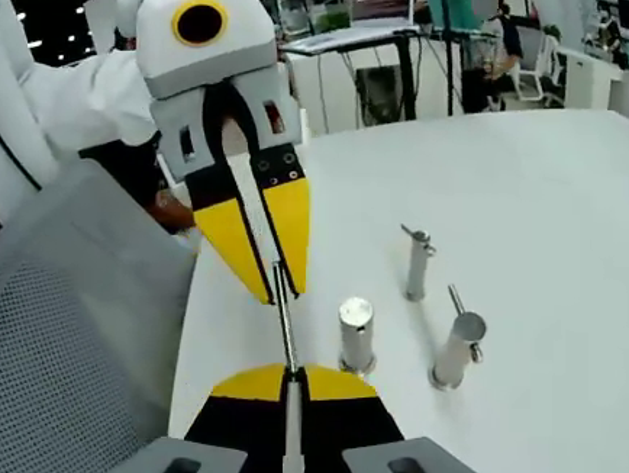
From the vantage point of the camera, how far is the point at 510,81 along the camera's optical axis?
1.684 meters

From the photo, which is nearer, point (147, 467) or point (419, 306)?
point (147, 467)

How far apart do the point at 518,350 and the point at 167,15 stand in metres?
0.304

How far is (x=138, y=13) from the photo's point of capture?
0.341 ft

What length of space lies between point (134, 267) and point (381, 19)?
735mm

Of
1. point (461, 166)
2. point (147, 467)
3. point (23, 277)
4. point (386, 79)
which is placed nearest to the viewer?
point (147, 467)

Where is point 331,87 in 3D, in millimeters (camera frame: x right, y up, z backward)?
(133, 997, -1910)

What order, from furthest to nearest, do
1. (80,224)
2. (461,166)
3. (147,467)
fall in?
1. (461,166)
2. (80,224)
3. (147,467)

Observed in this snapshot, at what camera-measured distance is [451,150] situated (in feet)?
1.432

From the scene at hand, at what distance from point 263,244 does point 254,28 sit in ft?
0.758

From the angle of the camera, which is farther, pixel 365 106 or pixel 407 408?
pixel 365 106

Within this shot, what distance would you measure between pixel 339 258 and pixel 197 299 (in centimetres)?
14.2

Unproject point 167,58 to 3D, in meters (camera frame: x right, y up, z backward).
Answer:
(-0.074, 0.092, -0.127)

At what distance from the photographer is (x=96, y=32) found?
110.49 inches

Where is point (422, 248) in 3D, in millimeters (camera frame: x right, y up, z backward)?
(75, -9, -204)

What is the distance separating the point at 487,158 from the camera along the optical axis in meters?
0.405

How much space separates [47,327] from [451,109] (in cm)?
207.9

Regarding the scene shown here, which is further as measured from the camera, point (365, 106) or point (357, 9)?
point (365, 106)

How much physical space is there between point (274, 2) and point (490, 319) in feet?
17.392

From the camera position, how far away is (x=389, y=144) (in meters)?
0.478

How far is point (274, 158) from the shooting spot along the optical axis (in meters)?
0.137

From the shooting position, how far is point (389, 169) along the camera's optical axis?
1.363 ft

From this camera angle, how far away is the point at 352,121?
204.0 centimetres
